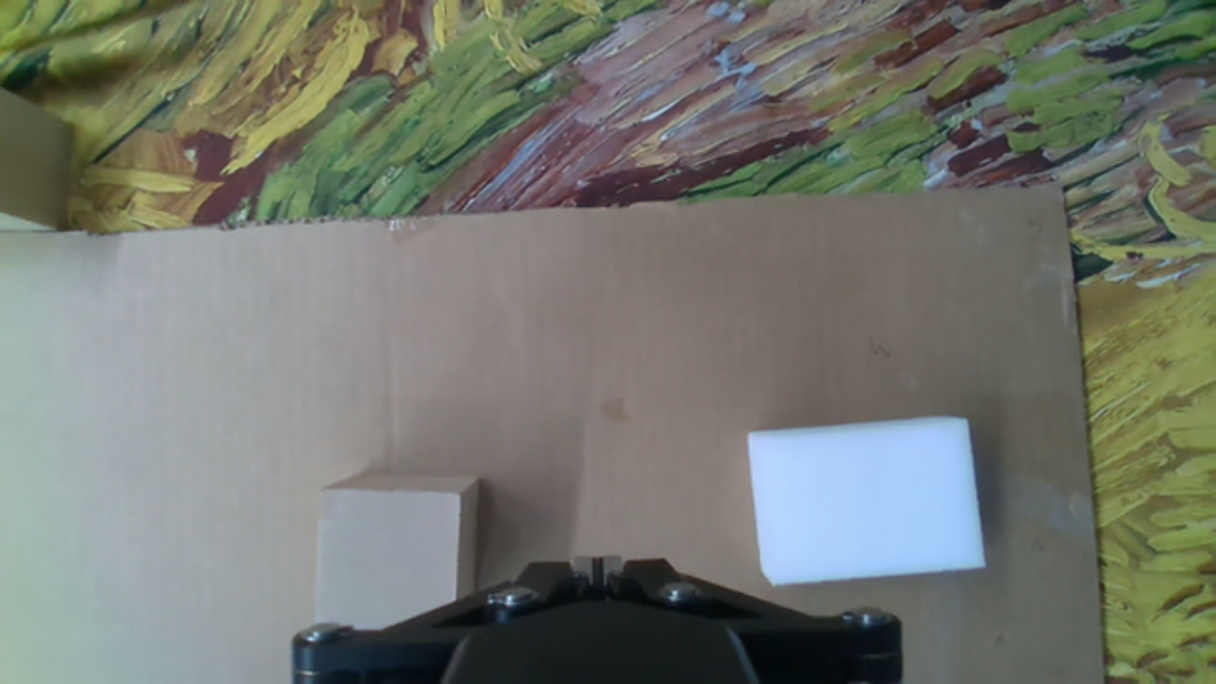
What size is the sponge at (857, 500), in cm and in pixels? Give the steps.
True size ≈ 10.0 cm
Edge pixels: (757, 509), (975, 491)
Size in pixels = √((975 - 757)² + (509 - 491)²) = 219 px
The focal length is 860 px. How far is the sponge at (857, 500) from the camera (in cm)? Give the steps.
Depth = focal length · true size / size in pixels = 860 · 10.0 / 219 = 39.3 cm
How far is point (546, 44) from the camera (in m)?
0.45
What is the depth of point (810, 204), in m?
0.44
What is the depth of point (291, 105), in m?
0.44
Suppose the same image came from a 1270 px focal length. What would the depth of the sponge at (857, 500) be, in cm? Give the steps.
Depth = focal length · true size / size in pixels = 1270 · 10.0 / 219 = 58.0 cm
